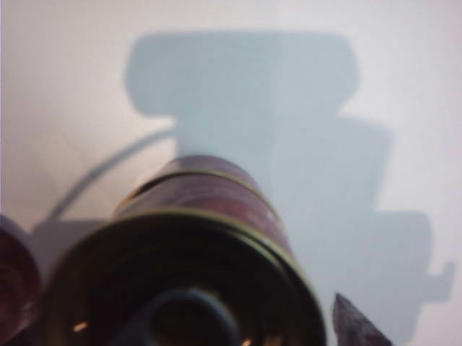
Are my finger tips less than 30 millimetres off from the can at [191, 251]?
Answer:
No.
